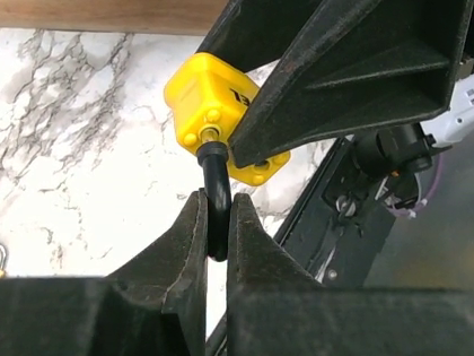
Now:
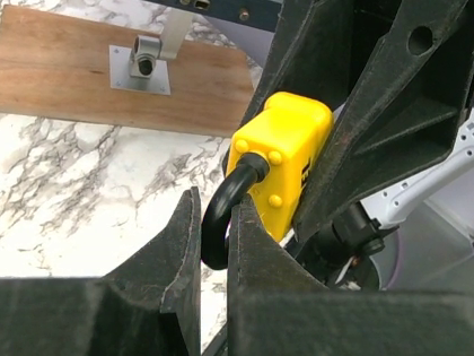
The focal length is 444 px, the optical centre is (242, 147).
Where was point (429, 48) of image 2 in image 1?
moved
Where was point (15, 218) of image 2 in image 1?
[31, 155]
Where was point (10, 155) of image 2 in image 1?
[12, 80]
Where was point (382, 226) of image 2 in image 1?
[436, 144]
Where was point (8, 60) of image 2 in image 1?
out of view
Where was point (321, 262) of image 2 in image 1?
[361, 176]
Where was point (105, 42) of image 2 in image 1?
out of view
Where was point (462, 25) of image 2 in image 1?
moved
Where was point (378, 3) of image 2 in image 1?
moved
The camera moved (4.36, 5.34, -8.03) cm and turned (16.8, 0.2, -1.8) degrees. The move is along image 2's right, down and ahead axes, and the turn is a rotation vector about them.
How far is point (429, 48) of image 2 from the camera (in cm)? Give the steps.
Same point in image 1: it moved, so can't triangulate
Depth ≈ 14.2 cm
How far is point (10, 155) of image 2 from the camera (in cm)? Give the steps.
Same point in image 1: (12, 80)
Lens distortion: small
Without the rotation = (12, 80) rotated by (-16.8, -0.2, 1.8) degrees = (11, 204)
Parallax in y = 204 - 155 = 49 px
Pixels from centre = 204 - 147 = 57 px
Depth = (focal length × move down - pixels from centre × move ahead) / parallax = (444 × 5.34 - 57 × (-8.03)) / 49 = (2370.96 - (-457.71)) / 49 = 2828.67 / 49 = 57.7 cm
